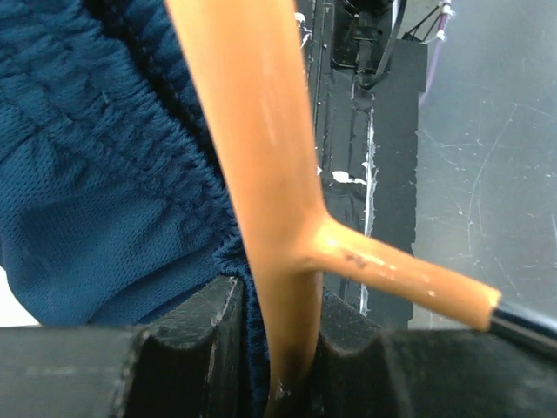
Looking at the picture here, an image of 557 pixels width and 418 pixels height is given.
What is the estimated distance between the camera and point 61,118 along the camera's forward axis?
17.5cm

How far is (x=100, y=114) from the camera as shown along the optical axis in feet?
0.58

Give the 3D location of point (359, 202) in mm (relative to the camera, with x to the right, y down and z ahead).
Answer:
(87, -7, 410)

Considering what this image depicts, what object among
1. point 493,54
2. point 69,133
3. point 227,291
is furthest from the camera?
point 493,54

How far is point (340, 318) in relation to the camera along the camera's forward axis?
0.269 feet

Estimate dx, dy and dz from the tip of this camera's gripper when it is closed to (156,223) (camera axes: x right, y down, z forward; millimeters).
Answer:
(-56, -12, 34)

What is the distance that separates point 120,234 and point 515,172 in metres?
0.43

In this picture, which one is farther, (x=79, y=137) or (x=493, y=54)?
(x=493, y=54)

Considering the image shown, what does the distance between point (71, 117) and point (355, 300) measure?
0.31m

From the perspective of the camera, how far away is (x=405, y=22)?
0.46m

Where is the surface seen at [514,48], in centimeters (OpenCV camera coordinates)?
(29.3, -19.9, 46.6)

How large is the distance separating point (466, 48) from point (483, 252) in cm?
24.9

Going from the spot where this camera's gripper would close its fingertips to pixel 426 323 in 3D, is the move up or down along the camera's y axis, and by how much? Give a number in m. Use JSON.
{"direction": "down", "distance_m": 0.101}

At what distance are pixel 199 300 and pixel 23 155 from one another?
13.5 centimetres

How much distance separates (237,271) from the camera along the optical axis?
0.12 m

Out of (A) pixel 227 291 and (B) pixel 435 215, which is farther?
(B) pixel 435 215

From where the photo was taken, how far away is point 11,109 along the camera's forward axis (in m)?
0.17

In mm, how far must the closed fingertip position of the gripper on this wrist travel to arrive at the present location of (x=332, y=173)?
280

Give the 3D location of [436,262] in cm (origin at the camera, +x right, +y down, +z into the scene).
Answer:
(17.0, 5.8, 40.5)

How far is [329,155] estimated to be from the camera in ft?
1.38

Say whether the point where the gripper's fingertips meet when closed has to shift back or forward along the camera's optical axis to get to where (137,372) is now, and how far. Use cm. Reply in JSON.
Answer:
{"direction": "back", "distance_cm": 11.7}

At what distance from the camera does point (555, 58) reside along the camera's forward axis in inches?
18.45

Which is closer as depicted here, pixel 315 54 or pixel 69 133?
pixel 69 133

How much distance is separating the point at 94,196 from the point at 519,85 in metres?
0.49

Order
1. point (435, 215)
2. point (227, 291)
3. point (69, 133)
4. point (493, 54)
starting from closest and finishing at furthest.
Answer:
1. point (227, 291)
2. point (69, 133)
3. point (435, 215)
4. point (493, 54)

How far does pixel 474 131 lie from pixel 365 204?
162 mm

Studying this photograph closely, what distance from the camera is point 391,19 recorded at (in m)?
0.45
